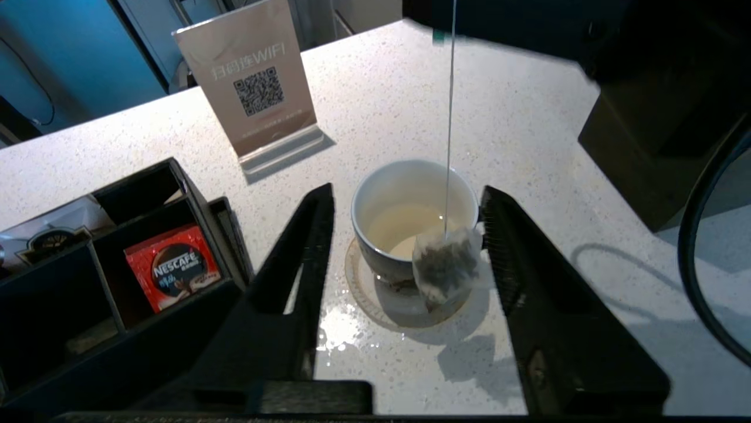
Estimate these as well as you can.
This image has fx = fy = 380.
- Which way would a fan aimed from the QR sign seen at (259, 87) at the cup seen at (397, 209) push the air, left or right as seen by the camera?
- Right.
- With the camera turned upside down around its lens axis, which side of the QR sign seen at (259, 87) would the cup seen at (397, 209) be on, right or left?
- Left.
